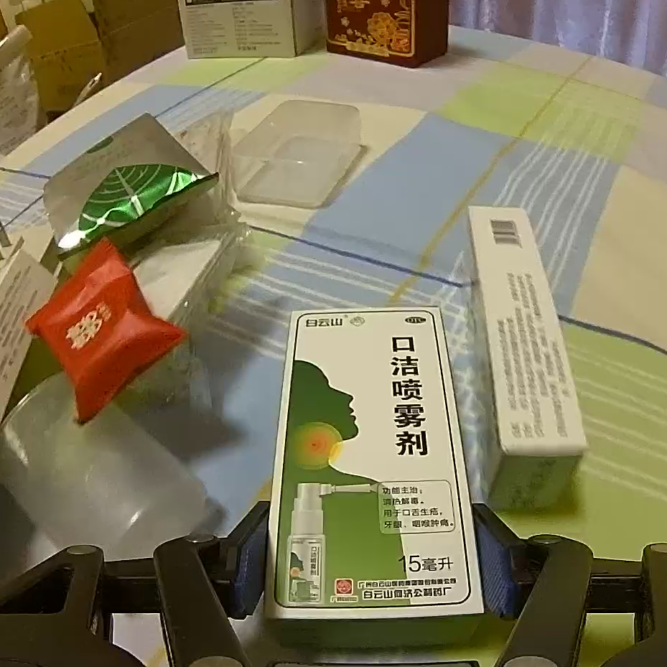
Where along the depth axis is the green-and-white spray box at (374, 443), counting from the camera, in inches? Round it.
About 5 inches

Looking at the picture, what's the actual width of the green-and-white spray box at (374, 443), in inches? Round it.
About 2 inches

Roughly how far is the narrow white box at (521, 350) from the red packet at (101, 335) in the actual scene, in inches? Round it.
About 5 inches

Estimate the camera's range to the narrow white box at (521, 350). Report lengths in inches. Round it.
About 7 inches

